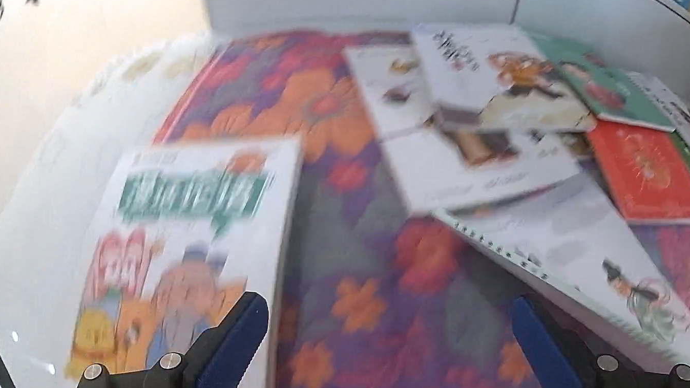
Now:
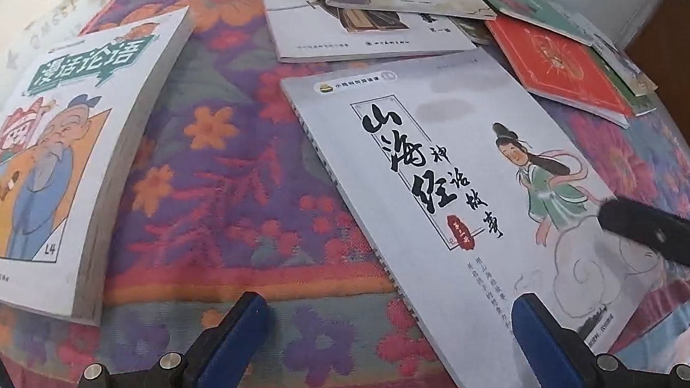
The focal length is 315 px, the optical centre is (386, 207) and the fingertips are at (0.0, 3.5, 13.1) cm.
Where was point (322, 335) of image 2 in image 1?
out of view
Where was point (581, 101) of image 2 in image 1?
[668, 218]
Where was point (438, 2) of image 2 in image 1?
[542, 114]
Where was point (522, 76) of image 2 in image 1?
[621, 203]
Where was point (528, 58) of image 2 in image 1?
[624, 175]
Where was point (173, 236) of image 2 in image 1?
out of view
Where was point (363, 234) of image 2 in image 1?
out of view
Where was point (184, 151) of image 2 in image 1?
[337, 331]
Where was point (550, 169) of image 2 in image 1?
[647, 296]
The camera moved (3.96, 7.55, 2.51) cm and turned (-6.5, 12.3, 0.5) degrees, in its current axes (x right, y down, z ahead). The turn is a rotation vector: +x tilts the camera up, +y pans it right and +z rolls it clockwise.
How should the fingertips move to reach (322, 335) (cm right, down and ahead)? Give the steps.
In image 1: out of view, so can't triangulate
Depth by eye ≈ 11.2 cm
Right of the camera ≈ -2.5 cm
Down from the camera ≈ 4.9 cm
From the fingertips = (right, down, depth) - fingertips = (-2.5, 4.9, 11.2) - (0.0, 3.5, 13.1) = (-2.5, 1.4, -1.9) cm
Between the fingers? maybe
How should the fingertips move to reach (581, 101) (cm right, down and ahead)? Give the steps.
In image 1: (668, 218)
Lens distortion: too large to triangulate
Depth by eye ≈ 23.5 cm
Right of the camera ≈ 17.7 cm
Down from the camera ≈ -9.7 cm
From the fingertips = (right, down, depth) - fingertips = (17.7, -9.7, 23.5) - (0.0, 3.5, 13.1) = (17.7, -13.2, 10.4) cm
Between the fingers? no
